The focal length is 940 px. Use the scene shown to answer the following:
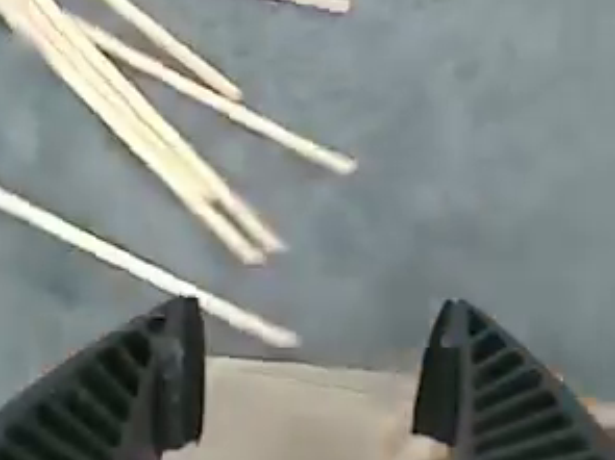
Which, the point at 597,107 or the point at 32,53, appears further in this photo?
the point at 597,107

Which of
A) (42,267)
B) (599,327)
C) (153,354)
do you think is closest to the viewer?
(153,354)

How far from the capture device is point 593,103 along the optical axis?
44.1cm

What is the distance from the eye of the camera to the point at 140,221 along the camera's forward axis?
343 millimetres

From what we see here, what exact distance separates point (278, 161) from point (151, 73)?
61 millimetres

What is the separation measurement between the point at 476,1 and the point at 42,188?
21.1 cm

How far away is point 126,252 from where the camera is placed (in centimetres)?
34.0

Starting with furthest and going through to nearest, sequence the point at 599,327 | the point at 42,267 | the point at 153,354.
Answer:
the point at 599,327
the point at 42,267
the point at 153,354

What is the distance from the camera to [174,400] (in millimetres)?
122

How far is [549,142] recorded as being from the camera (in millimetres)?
428

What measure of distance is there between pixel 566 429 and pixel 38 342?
0.249 meters

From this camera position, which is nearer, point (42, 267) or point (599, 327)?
point (42, 267)

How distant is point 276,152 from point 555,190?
0.444ft

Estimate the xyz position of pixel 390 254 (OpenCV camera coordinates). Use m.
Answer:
(0.034, 0.010, 0.387)

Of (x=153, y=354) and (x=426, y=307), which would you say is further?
(x=426, y=307)

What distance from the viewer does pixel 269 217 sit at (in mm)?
365

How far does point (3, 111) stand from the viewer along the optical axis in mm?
326

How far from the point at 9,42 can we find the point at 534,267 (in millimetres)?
237

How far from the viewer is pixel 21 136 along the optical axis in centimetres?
32.8

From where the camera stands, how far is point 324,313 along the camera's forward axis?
371 millimetres

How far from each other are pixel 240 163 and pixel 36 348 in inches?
4.03

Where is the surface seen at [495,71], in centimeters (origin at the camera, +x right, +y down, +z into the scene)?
(8.3, -7.0, 42.0)

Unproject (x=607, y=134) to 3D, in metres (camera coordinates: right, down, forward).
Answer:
(0.138, -0.044, 0.443)
